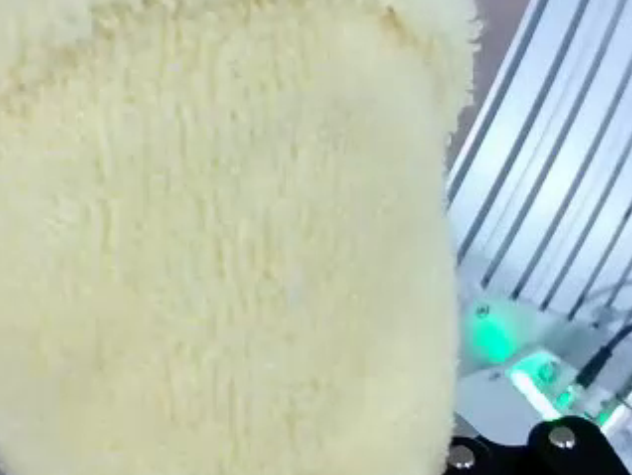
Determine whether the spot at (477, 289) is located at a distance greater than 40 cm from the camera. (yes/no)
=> yes
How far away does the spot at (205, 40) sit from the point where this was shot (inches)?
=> Estimated at 2.5 in.
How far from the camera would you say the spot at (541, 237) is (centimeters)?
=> It's roughly 53.3 cm from the lens.
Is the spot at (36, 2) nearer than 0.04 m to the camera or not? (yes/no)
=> no
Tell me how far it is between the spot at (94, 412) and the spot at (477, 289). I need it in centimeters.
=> Roughly 48.9 cm.
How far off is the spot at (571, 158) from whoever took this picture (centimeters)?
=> It's about 51.2 cm away.
